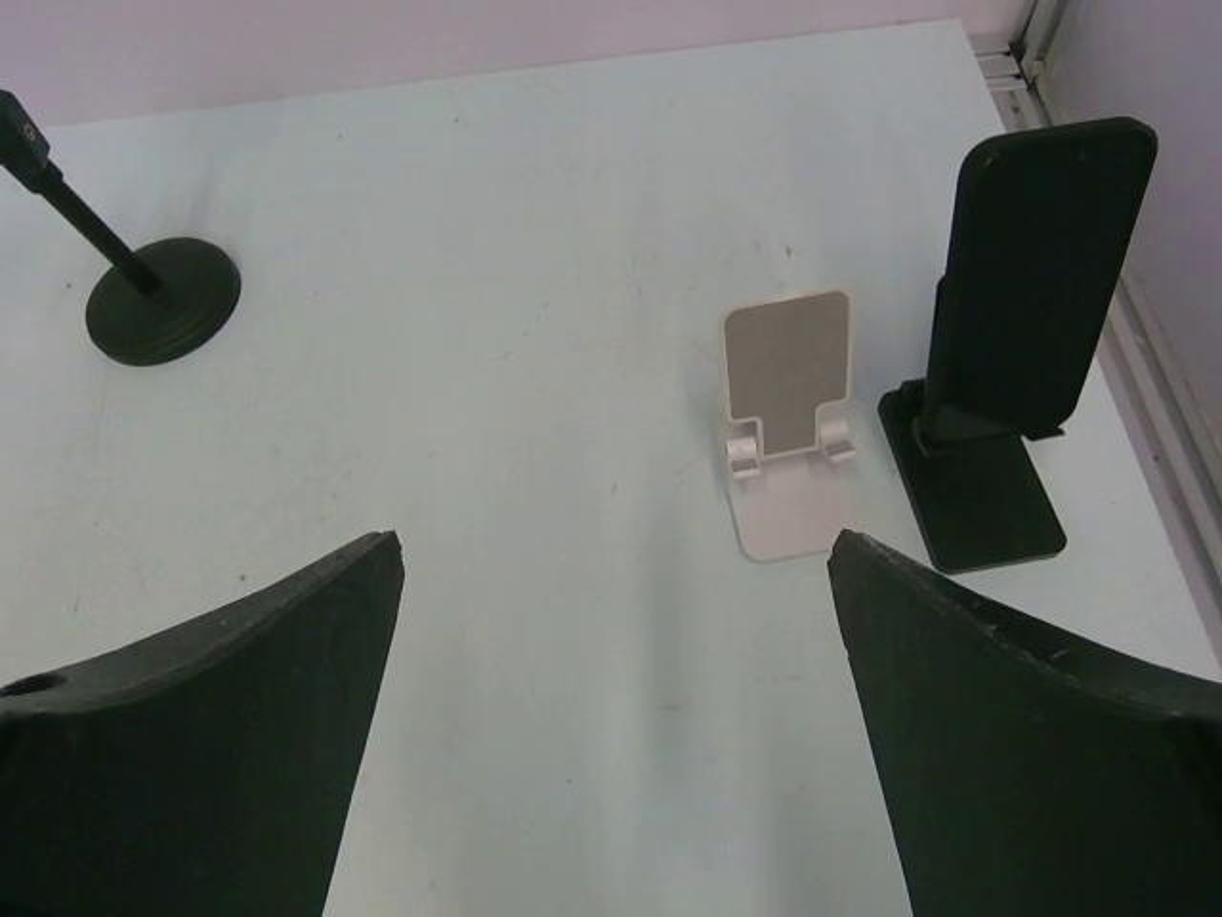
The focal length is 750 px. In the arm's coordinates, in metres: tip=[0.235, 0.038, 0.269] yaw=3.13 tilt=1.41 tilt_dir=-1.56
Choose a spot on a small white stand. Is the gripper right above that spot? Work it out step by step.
Small white stand: at (787, 438)
Where the gripper would land: (685, 755)
Offset right in the image: about 0.064 m
Offset up in the image: about 0.149 m
Image right, in the arm's axes = (cos(yaw), sin(yaw)) = (cos(3.13), sin(3.13)) = (-1.000, 0.012)
Image up, in the arm's axes = (-sin(yaw), cos(yaw)) = (-0.012, -1.000)
Move = offset right * image right + offset up * image up = 0.064 * (-1.000, 0.012) + 0.149 * (-0.012, -1.000) = (-0.066, -0.148) m
Target = tip + move = (0.235, 0.038) + (-0.066, -0.148) = (0.169, -0.110) m
Distance to move = sqrt((-0.066)^2 + (-0.148)^2) = 0.162 m
Lined up (within 0.02 m)? 0.162 >= 0.02, so no
